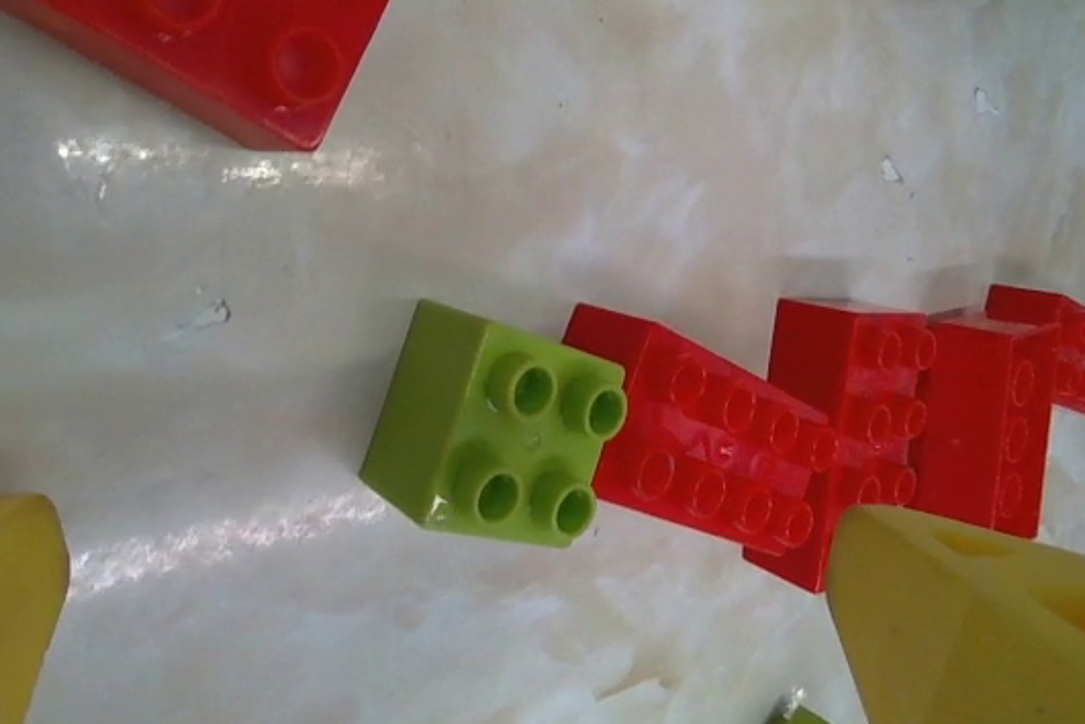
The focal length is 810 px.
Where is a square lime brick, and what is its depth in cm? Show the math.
Location: (497, 424)
Edges: (387, 400), (592, 468)
Span in pixels = √((592 − 387)² + (468 − 400)²) = 216 px
Real span ≈ 3.5 cm
Distance from the camera = focal length × real span / span in pixels = 810 × 3.5 / 216 = 13.1 cm
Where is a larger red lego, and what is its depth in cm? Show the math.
Location: (714, 455)
Edges: (660, 518), (714, 355)
Span in pixels = √((714 − 660)² + (518 − 355)²) = 172 px
Real span ≈ 3.0 cm
Distance from the camera = focal length × real span / span in pixels = 810 × 3.0 / 172 = 14.1 cm
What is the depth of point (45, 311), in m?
0.10
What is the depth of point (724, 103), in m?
0.17
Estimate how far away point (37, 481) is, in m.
0.10
